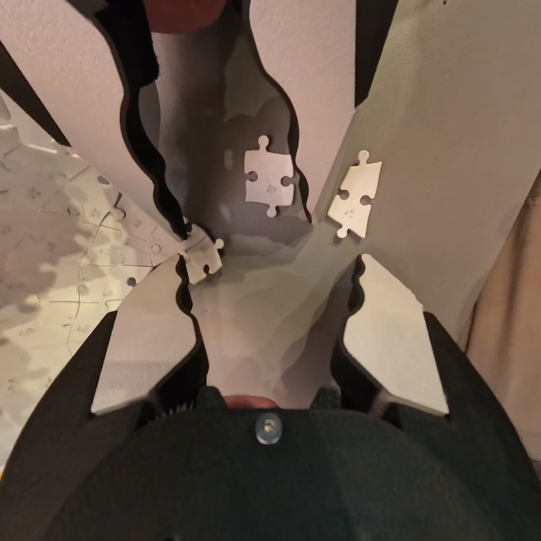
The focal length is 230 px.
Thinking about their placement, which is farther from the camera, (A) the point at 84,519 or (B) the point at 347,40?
(B) the point at 347,40

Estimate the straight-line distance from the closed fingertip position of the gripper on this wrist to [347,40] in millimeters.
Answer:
100

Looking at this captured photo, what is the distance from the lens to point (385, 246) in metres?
0.137

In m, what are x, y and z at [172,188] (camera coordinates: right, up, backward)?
(-0.058, 0.049, -0.134)

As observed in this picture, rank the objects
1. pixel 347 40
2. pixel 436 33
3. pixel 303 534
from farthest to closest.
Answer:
pixel 436 33, pixel 347 40, pixel 303 534

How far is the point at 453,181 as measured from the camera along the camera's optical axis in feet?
0.410

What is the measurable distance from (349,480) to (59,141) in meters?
0.120

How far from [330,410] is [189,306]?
2.95 inches

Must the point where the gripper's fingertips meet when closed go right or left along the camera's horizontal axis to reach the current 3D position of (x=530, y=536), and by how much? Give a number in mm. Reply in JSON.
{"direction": "right", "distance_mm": 44}

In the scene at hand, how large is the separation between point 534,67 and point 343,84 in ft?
0.404

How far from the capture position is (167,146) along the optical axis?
12.8cm

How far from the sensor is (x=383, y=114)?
0.119 m

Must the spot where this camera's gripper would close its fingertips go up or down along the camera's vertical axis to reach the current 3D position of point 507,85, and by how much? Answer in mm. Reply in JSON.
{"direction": "up", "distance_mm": 81}

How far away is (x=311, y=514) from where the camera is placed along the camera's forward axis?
38 millimetres

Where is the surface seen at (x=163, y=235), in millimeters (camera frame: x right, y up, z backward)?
(-66, 22, -140)

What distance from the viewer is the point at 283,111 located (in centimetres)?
12.1

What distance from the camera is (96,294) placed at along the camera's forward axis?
0.133 m

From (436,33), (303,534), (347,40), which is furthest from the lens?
(436,33)

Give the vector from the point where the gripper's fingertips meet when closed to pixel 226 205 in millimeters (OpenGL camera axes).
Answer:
(-27, 29, 8)

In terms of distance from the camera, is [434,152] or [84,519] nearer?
[84,519]

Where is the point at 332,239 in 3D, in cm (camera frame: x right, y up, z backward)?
(3.7, 1.9, -13.7)

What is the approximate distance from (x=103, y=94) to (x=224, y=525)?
0.103 metres

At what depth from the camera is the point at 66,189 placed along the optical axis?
11.6cm

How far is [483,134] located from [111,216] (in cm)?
20.8

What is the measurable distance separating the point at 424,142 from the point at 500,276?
0.336 feet

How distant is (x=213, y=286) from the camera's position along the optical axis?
14.9 cm
